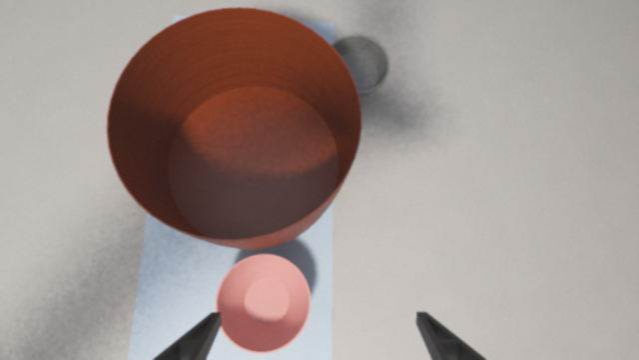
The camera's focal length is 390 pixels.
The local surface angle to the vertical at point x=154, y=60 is 1°.
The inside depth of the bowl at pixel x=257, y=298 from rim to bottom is 4.7 cm.
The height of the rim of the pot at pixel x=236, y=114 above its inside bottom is 13.4 cm.
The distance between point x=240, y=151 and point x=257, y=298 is 16.8 cm.
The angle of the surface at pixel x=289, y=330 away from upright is 23°.
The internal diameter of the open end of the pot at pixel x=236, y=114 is 20.9 cm.
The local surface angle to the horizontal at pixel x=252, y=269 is 65°.
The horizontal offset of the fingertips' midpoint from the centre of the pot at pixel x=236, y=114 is 16.3 cm.
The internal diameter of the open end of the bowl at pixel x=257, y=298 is 8.7 cm.
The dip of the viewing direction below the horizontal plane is 75°.
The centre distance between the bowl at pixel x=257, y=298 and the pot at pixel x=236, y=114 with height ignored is 15.6 cm.
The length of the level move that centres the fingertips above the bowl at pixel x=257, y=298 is 4.2 cm.
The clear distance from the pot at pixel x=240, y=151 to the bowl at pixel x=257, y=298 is 0.7 cm.
